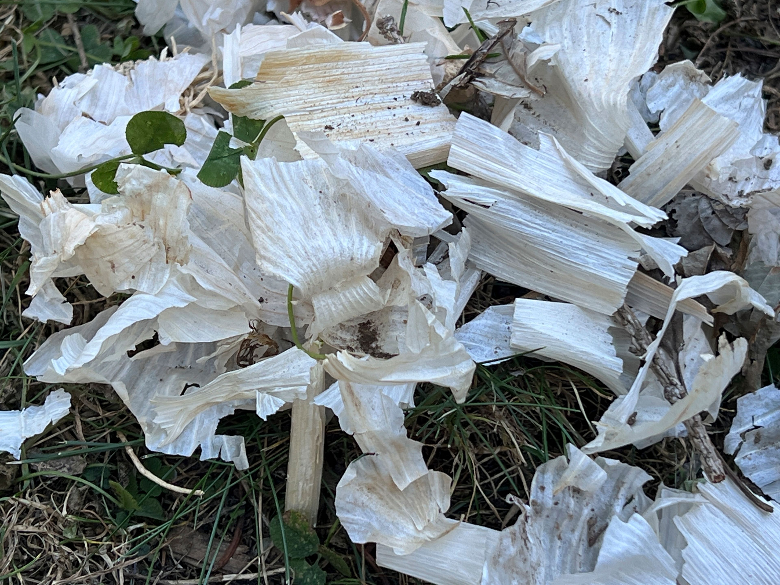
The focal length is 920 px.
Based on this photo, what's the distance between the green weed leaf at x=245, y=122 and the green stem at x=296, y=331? 6.5 centimeters
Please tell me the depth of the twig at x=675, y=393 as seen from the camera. 26.7 centimeters
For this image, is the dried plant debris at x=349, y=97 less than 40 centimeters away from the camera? yes
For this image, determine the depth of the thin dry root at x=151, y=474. 28.6 centimeters
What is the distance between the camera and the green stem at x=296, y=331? 26.8 centimeters
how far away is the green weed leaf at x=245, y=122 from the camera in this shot 27.5 centimeters
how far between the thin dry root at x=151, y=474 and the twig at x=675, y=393 16.1 centimeters
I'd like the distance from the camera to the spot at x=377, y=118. 28.0 centimeters
